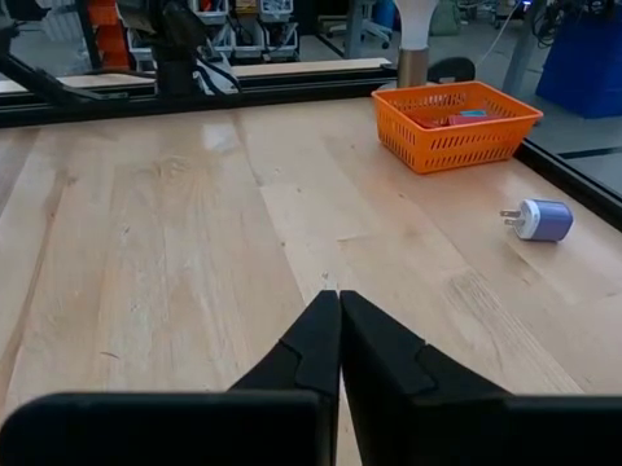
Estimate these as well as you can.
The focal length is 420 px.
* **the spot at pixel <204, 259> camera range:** 333 millimetres.
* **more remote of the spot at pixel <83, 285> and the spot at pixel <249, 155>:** The spot at pixel <249, 155>.
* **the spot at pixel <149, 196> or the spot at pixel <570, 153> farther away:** The spot at pixel <570, 153>.
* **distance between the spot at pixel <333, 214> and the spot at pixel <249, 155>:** 141 millimetres.
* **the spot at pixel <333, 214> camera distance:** 390 millimetres.
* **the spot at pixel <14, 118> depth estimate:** 504 millimetres.
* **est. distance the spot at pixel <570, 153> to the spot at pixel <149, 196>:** 2646 millimetres.
